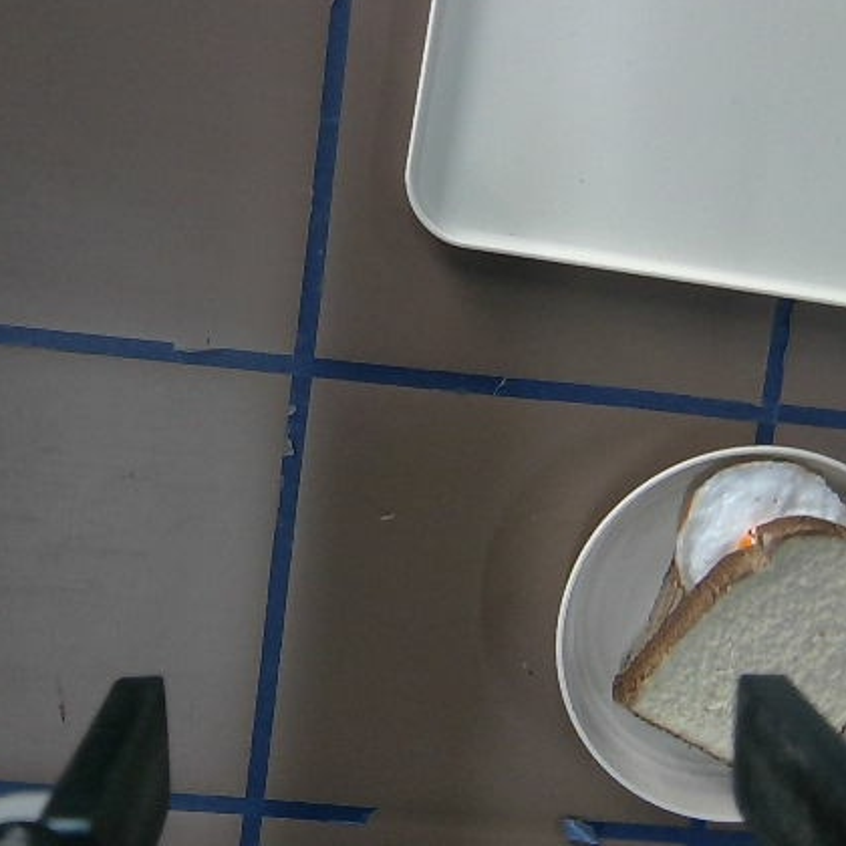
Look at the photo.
Euclidean distance to the plate seen at x=613, y=585 from fingertips (millimeters) ... 350
hand lateral shift for the bread seen at x=810, y=605 (millimeters) ... right 198
the bread seen at x=810, y=605 depth along approach from the gripper tips (millimeters) ... 284
